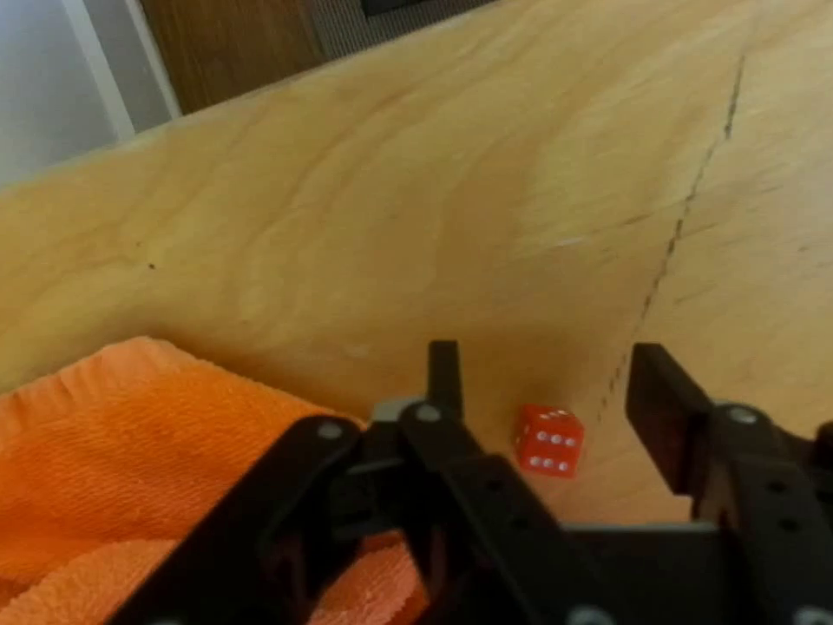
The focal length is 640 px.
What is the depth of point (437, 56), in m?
0.167
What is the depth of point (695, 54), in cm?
16.8
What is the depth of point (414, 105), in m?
0.169
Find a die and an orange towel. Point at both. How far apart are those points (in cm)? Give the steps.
Die: at (552, 442), depth ≈ 16.9 cm
Orange towel: at (128, 452), depth ≈ 17.1 cm
Difference across the image ≈ 11.4 cm
Depth difference = 17.1 - 16.9 = 0.2 cm
Distance = √(difference across the image² + depth difference²) = √(11.4² + 0.2²) = 11.4 cm
